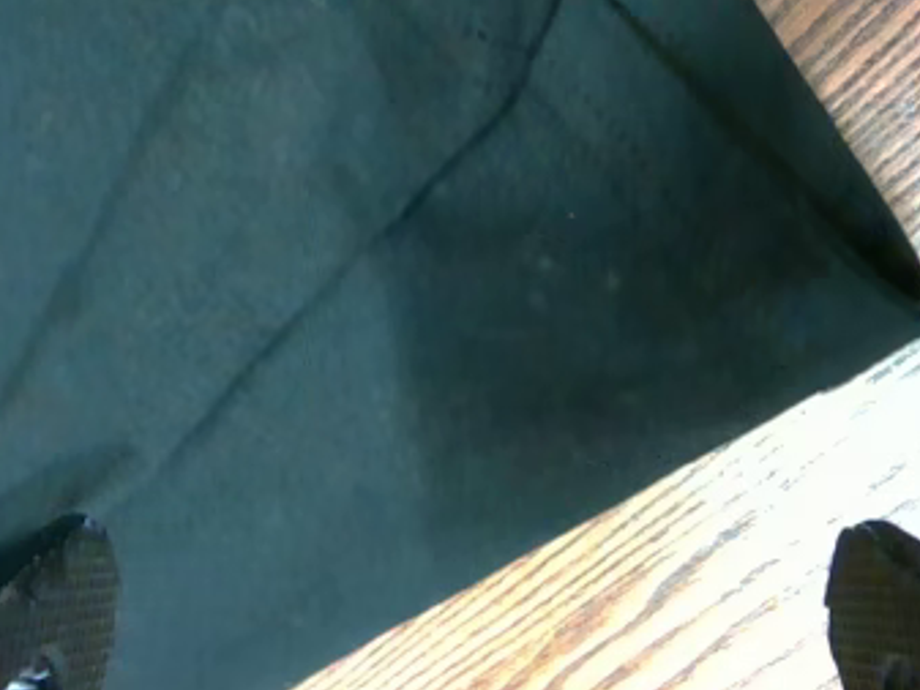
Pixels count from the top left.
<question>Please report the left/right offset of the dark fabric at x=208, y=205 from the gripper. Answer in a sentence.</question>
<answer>Compared with the fingertips, the dark fabric sits off to the side by 5.0 cm left.</answer>
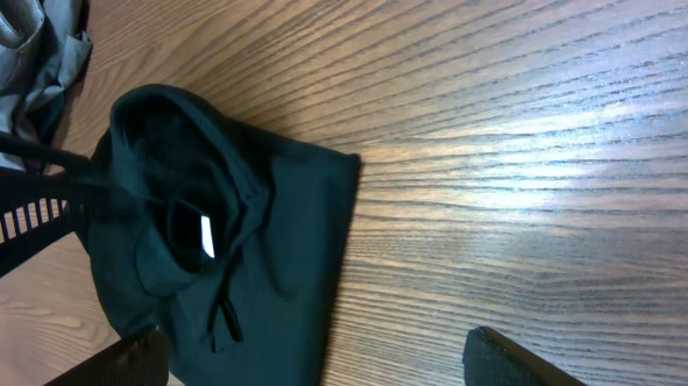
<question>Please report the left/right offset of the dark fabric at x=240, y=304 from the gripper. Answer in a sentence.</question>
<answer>Compared with the fingertips, the dark fabric at x=240, y=304 sits off to the side by 5.4 cm left.</answer>
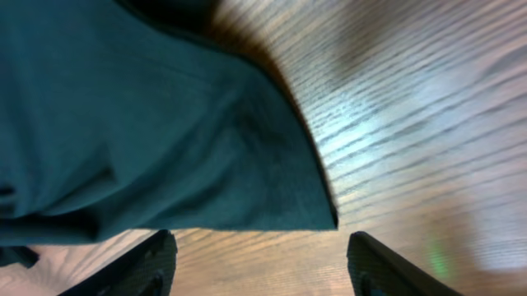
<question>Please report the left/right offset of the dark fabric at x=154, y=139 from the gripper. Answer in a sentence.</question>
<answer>Compared with the fingertips, the dark fabric at x=154, y=139 sits off to the side by 6.3 cm left.</answer>
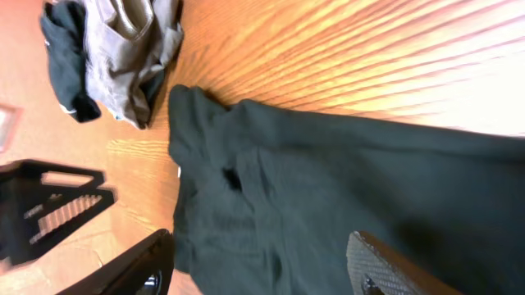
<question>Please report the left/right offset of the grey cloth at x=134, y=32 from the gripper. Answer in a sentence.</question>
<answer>Compared with the fingertips, the grey cloth at x=134, y=32 sits off to the side by 17.2 cm left.</answer>
